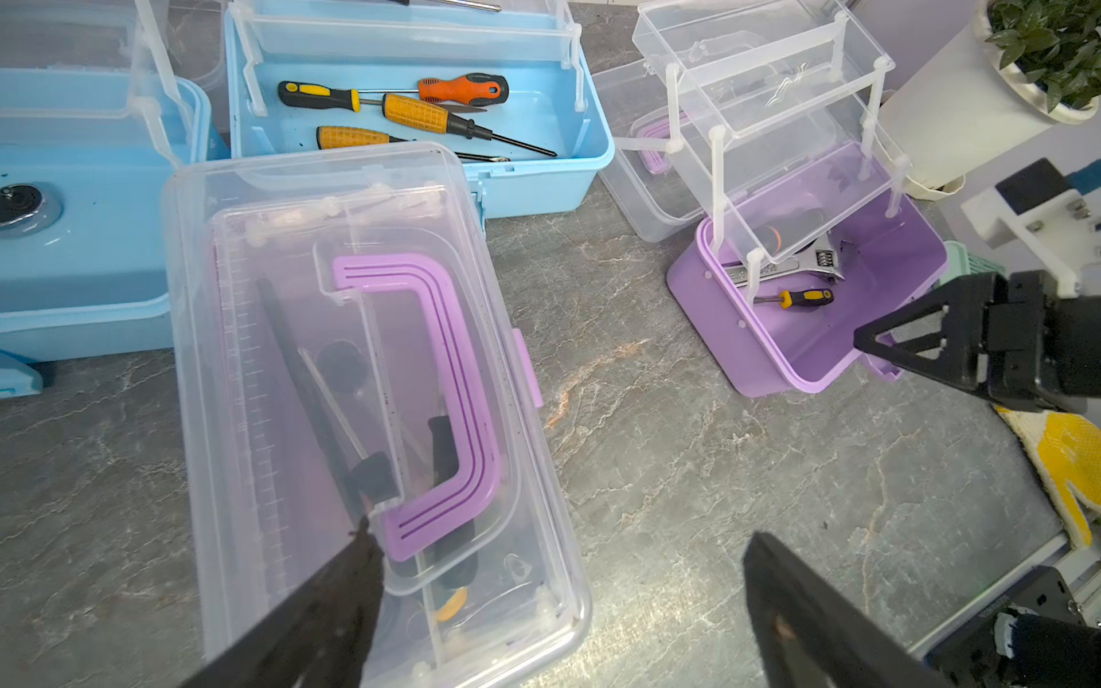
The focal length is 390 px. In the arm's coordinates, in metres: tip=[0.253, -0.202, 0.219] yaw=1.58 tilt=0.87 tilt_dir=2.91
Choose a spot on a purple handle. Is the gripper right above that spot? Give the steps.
Purple handle: at (418, 522)
Spot straight below the gripper: (478, 518)
Error right in the image ≈ -0.035 m
Error up in the image ≈ 0.004 m
Image right, in the arm's axes = (cos(yaw), sin(yaw)) = (cos(1.58), sin(1.58)) = (-0.009, 1.000)
Image up, in the arm's axes = (-sin(yaw), cos(yaw)) = (-1.000, -0.009)
Move = error right × image right + error up × image up = -0.035 × (-0.009, 1.000) + 0.004 × (-1.000, -0.009) = (-0.004, -0.035) m
Goal = tip + move = (0.253, -0.202) + (-0.004, -0.035) = (0.249, -0.237) m
Length of the move = √((-0.004)² + (-0.035)²) = 0.035 m
Lined up (within 0.02 m)? 0.035 ≥ 0.02, so no
